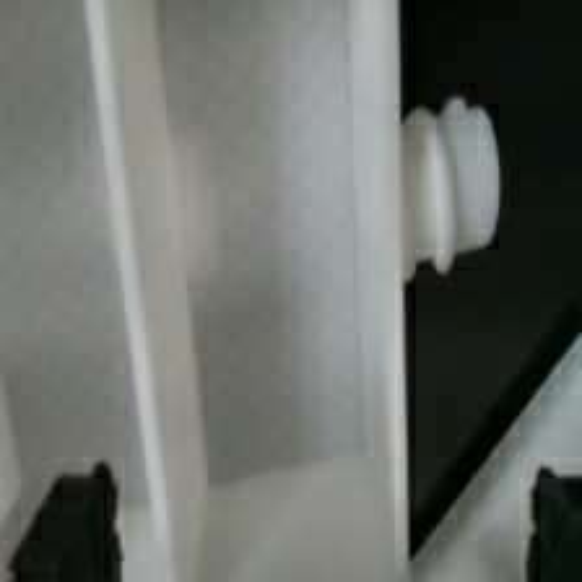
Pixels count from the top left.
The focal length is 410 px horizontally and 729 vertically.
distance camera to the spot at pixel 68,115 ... 13 centimeters
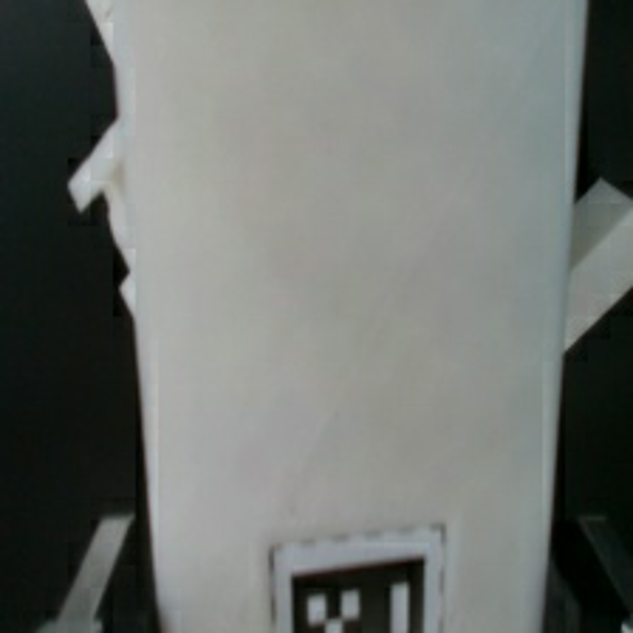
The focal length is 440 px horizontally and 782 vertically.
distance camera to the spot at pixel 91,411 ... 25 centimeters
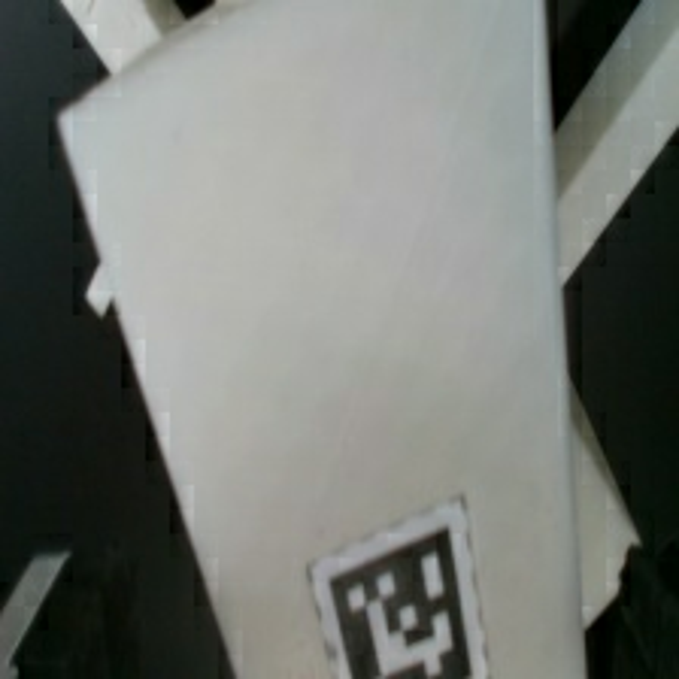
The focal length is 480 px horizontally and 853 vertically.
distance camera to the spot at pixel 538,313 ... 7 centimeters
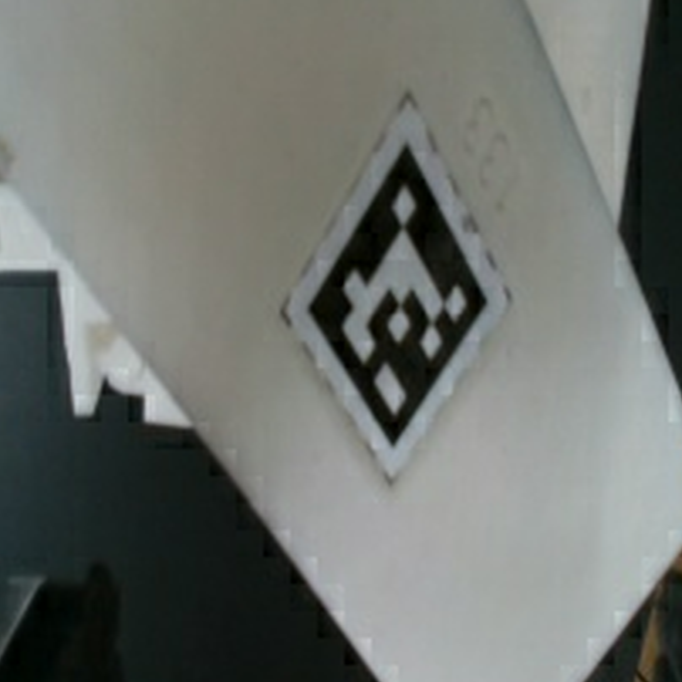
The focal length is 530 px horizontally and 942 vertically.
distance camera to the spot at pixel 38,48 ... 7 centimeters
